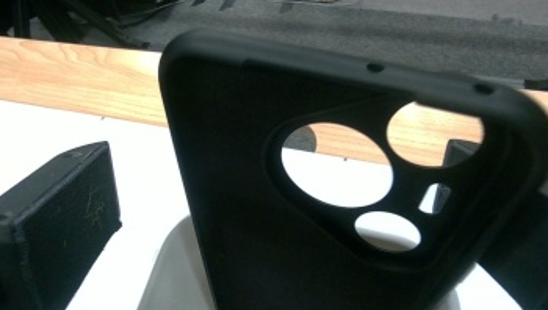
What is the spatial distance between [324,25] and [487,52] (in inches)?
21.40

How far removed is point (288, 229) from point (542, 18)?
58.80 inches

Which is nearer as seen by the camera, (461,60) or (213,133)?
(213,133)

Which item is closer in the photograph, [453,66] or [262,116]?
[262,116]

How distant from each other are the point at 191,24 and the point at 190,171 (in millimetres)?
1427

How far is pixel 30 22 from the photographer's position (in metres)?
1.26

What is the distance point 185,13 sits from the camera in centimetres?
142.8

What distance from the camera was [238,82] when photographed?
8.1cm

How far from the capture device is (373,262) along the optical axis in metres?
0.11

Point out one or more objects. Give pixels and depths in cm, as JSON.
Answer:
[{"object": "black phone case", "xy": [234, 209], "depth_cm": 11.2}]

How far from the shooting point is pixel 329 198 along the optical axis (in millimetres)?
220

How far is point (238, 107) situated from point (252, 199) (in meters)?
0.03

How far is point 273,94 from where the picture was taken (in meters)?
0.08

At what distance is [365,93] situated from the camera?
0.07 metres

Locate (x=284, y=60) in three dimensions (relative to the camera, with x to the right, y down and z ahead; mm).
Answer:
(2, -21, 76)

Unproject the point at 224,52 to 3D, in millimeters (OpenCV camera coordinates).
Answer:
(-11, -24, 78)

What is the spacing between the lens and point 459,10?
1.26 m

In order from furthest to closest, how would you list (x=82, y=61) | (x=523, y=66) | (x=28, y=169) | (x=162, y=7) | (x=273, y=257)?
(x=162, y=7) > (x=523, y=66) > (x=82, y=61) > (x=28, y=169) > (x=273, y=257)
